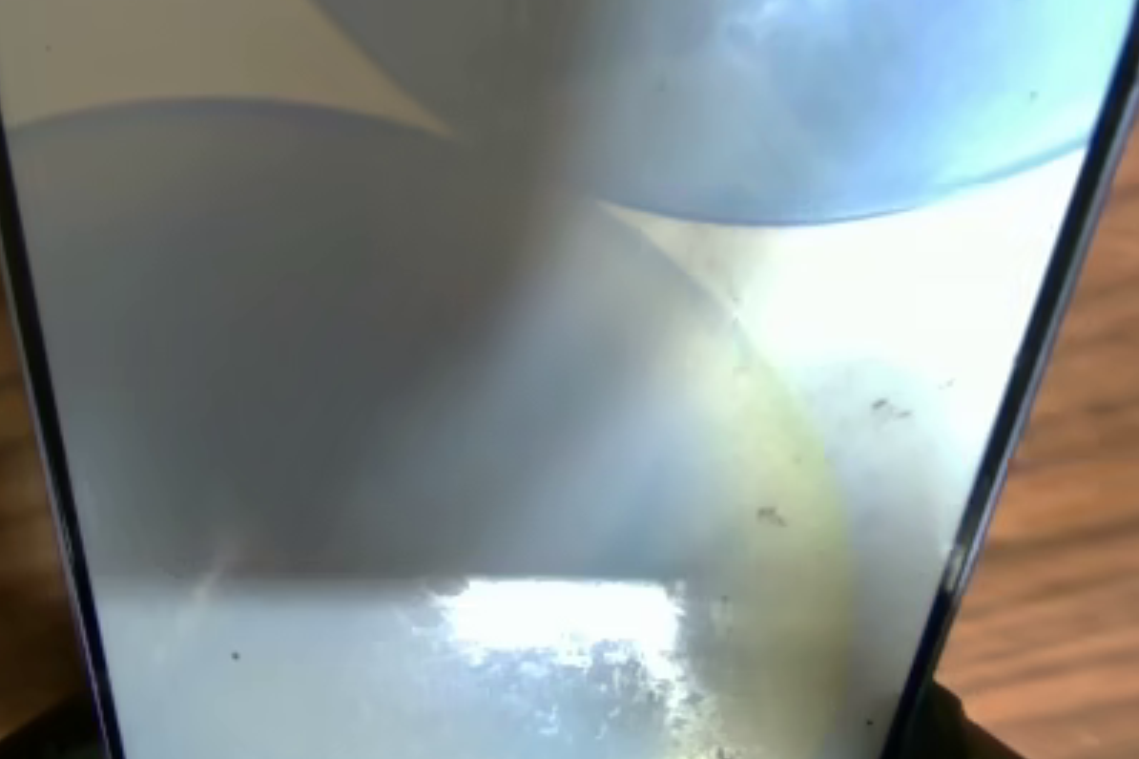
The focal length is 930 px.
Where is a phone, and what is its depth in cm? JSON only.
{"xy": [545, 219], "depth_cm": 6.3}
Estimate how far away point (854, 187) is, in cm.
6.3
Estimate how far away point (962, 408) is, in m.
0.07
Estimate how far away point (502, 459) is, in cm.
7.2
